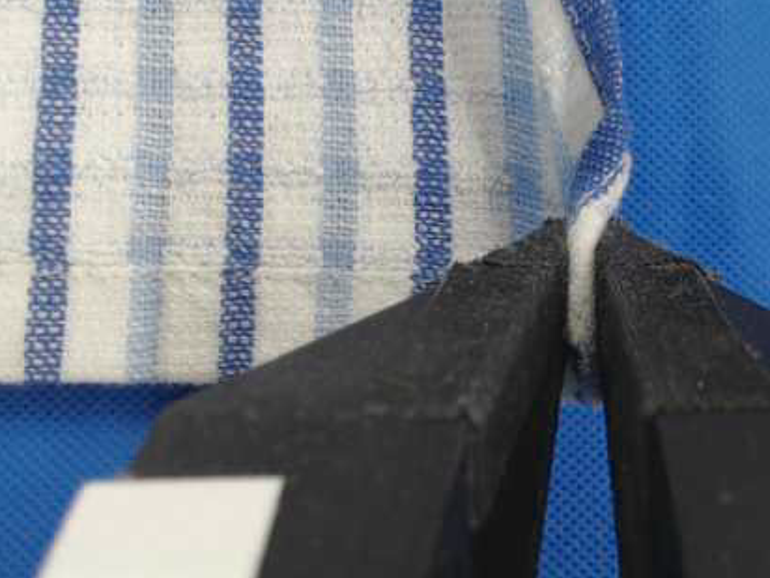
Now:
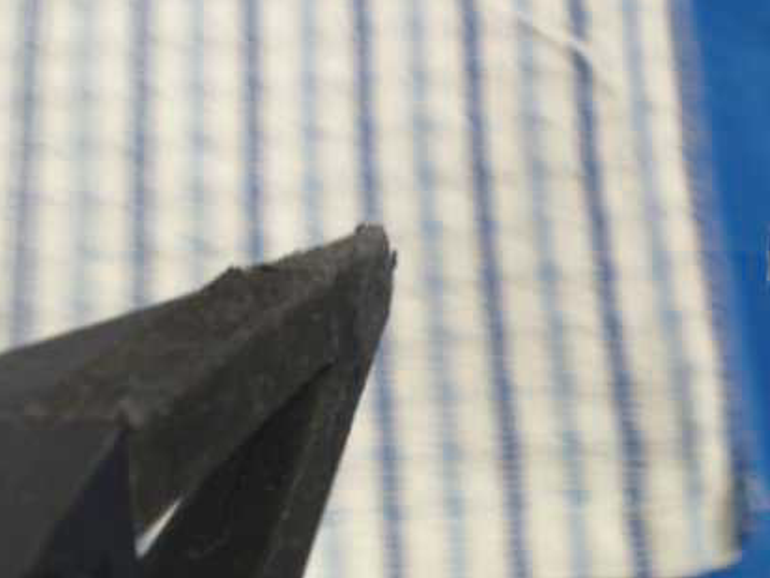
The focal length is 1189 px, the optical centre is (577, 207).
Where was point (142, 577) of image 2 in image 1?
on the gripper
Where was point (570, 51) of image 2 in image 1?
out of view
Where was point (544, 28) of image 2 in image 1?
out of view
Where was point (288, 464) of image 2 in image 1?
on the gripper
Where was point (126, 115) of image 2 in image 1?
out of view
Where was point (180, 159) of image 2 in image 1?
out of view
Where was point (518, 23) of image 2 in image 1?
out of view
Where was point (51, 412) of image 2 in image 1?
on the gripper
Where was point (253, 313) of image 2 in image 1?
on the gripper
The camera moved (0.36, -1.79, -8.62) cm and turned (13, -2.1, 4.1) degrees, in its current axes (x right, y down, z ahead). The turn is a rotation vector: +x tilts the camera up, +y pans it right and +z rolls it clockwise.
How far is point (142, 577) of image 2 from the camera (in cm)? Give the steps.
Same point in image 1: it moves with the camera, so can't triangulate
Depth by eye ≈ 9.4 cm
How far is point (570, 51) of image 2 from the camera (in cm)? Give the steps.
Same point in image 1: out of view, so can't triangulate
Depth by eye ≈ 30.2 cm
